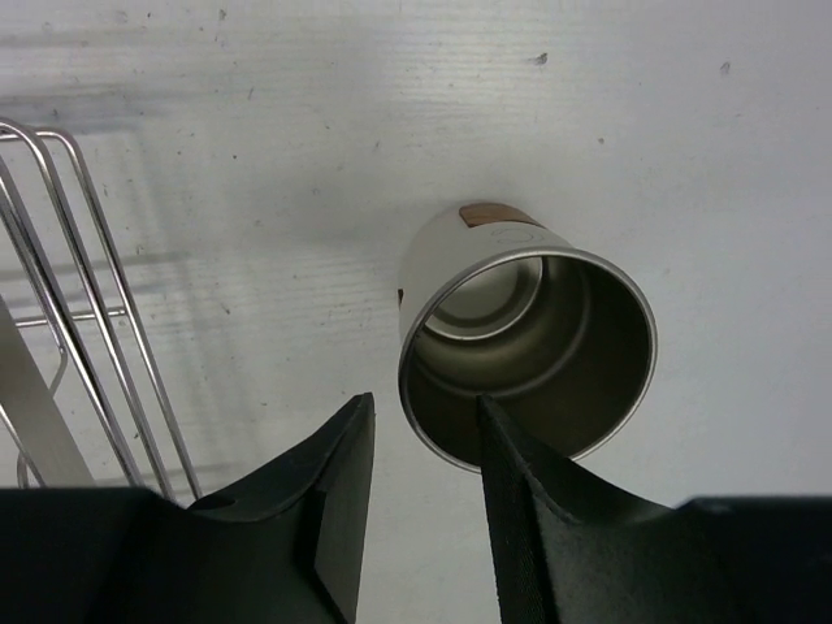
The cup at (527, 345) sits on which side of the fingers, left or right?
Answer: right
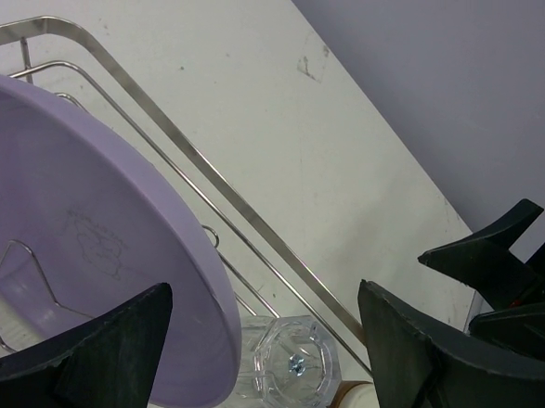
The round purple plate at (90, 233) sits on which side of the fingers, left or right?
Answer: left
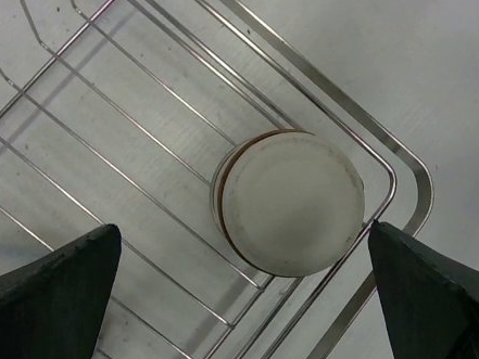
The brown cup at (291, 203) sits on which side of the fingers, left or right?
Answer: right
